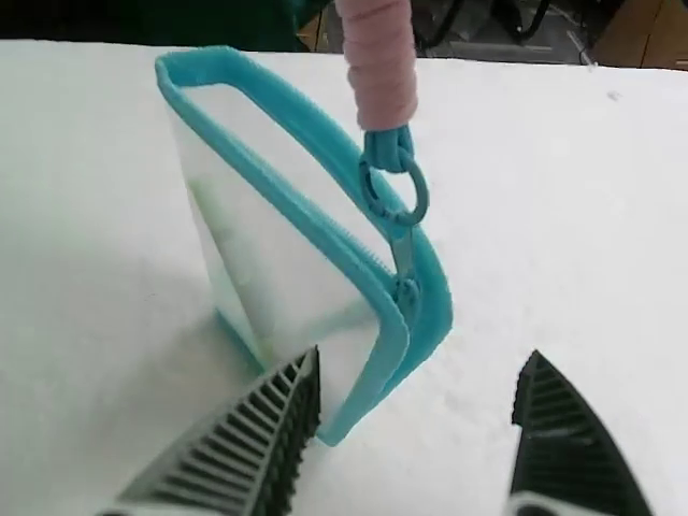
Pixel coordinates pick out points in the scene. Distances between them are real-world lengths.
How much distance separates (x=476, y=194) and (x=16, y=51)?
0.431 metres

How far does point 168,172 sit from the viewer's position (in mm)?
390

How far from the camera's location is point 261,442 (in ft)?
0.313

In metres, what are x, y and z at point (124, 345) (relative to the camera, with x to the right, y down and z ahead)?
(-0.141, 0.055, 0.314)

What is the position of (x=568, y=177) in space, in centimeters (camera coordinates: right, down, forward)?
(22.7, -8.3, 49.2)

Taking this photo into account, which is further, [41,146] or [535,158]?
[535,158]

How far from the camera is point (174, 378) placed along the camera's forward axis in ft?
1.020

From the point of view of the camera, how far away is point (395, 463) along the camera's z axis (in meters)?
0.312

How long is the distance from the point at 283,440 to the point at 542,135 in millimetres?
504

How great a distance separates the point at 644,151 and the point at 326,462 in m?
0.486

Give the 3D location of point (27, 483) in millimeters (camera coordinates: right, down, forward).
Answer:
(-174, 122, 265)

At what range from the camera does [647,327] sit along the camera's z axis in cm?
41.0

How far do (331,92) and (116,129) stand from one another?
0.645ft

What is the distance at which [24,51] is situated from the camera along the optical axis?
1.400 ft

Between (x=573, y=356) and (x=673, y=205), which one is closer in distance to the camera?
(x=573, y=356)

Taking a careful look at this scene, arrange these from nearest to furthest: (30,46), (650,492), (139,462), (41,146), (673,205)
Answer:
(139,462) < (650,492) < (41,146) < (30,46) < (673,205)

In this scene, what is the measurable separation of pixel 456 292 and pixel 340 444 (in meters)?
0.154

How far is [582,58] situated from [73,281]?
6.532 ft

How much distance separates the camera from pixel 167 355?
31.7 centimetres

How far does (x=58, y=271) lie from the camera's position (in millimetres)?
329

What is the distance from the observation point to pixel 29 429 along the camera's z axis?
0.915 ft

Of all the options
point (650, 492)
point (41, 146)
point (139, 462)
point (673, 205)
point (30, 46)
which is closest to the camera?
point (139, 462)

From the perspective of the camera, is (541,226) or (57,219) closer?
(57,219)
